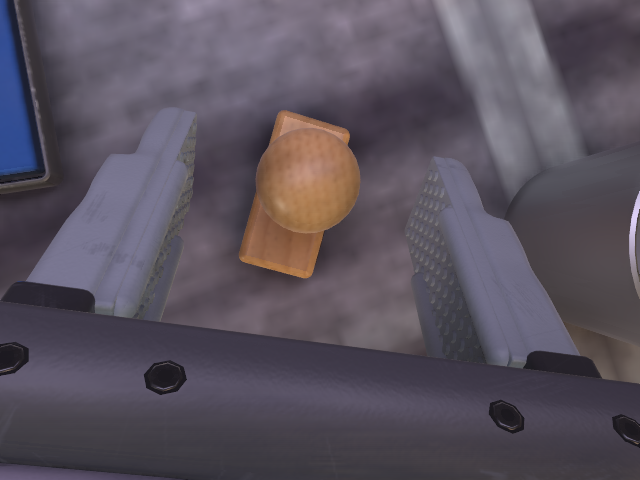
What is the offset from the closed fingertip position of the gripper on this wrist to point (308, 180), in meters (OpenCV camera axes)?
(0.000, 0.003, -0.013)

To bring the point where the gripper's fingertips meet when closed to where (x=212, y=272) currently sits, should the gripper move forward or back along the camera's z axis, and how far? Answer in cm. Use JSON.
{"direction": "forward", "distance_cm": 5.9}

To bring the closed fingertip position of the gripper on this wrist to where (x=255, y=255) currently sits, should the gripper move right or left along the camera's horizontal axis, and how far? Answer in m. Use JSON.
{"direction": "left", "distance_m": 0.022}

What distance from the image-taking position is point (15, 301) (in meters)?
0.074

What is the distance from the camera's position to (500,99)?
0.746 feet

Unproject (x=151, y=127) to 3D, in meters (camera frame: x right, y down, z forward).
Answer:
(-0.042, -0.028, 0.127)

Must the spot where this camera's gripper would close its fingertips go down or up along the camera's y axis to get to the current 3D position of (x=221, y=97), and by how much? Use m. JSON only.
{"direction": "up", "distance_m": 0.040}

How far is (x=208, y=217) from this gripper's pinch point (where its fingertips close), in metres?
0.073

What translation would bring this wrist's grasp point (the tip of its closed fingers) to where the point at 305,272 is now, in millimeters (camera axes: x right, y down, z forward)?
(-2, 32, 47)

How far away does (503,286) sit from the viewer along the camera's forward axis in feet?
0.340

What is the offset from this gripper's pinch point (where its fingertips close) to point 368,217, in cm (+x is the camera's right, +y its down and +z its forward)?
(2.4, 0.9, 6.7)

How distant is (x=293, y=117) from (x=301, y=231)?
6.5 cm

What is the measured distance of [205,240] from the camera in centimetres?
21.1

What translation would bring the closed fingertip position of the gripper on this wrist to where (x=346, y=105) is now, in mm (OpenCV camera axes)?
(15, -38, 66)

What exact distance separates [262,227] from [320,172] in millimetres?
63

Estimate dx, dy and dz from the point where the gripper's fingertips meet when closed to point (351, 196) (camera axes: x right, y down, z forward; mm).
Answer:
(12, 7, -5)

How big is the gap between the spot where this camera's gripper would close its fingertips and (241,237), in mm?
70

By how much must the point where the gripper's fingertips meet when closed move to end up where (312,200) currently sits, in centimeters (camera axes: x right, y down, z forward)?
(0.1, 0.8, -1.1)

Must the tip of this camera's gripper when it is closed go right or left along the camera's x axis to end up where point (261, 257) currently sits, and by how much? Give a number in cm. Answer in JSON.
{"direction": "left", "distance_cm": 1.9}
